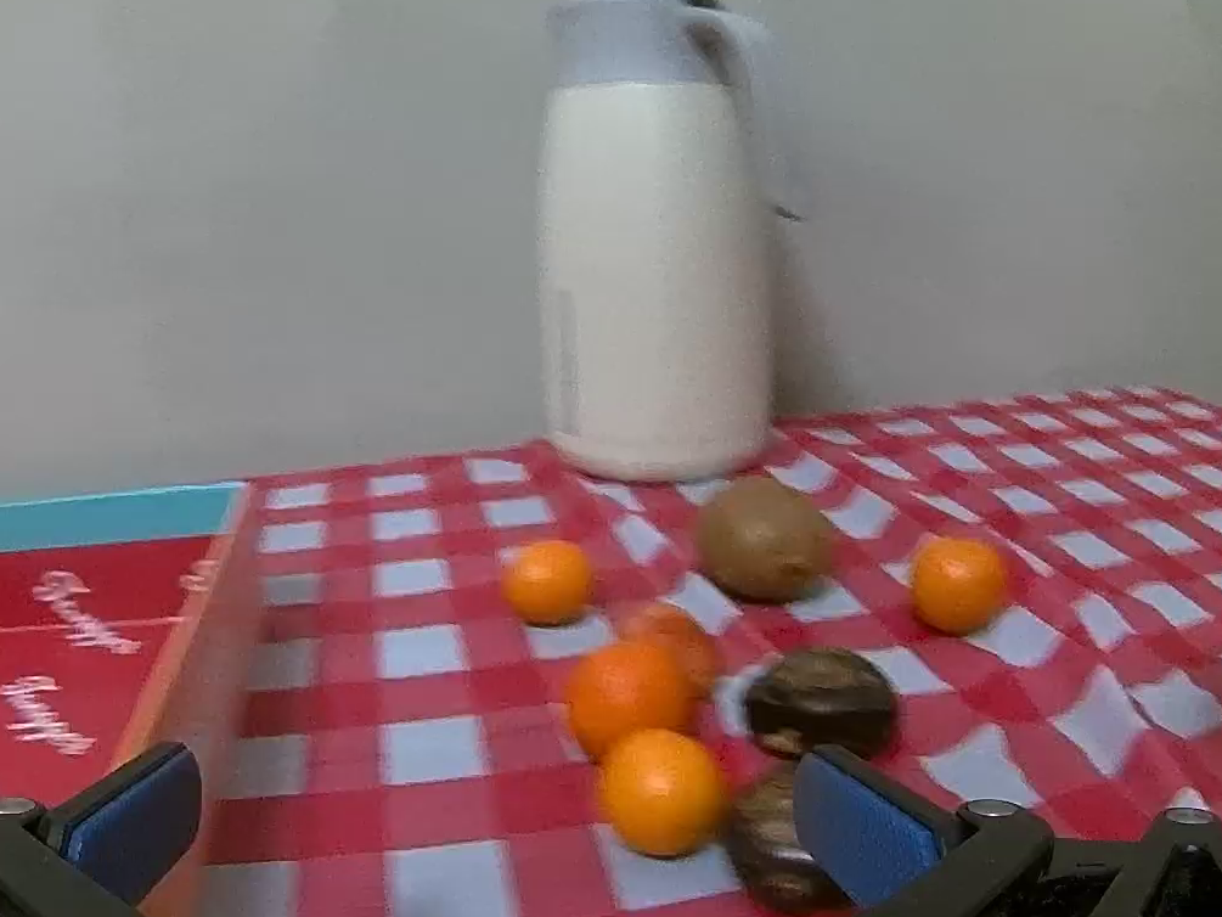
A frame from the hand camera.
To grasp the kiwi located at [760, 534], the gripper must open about 0.051 m.
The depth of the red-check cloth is 0.273 m.
